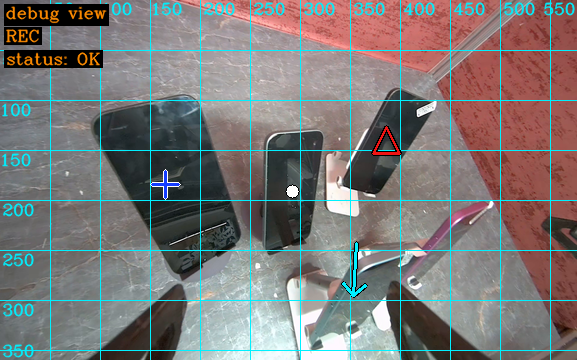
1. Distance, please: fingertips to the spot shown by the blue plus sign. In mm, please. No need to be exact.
129 mm.
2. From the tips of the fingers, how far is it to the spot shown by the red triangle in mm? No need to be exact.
261 mm.
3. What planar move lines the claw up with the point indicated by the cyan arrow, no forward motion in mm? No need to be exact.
Right by 55 mm and down by 69 mm.
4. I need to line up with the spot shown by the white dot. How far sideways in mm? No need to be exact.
Right by 7 mm.
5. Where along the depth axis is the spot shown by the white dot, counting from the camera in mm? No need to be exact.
236 mm.
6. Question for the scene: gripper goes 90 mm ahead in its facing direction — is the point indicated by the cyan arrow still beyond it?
No.
